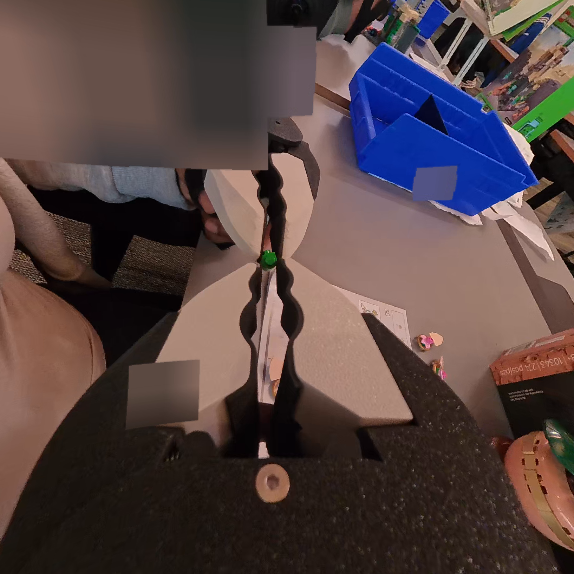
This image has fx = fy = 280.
Relative to the camera, the spot at pixel (x=283, y=5) sits at a depth of 161 mm.
Of the spot at pixel (x=26, y=420) and the spot at pixel (x=216, y=331), the more remote from the camera is the spot at pixel (x=26, y=420).
Of the two, the spot at pixel (x=152, y=202) and the spot at pixel (x=68, y=224), the one nearest the camera is the spot at pixel (x=152, y=202).
The spot at pixel (x=114, y=387) has a depth from the camera of 67 mm.
The scene depth at the spot at pixel (x=218, y=270) is 265 mm.
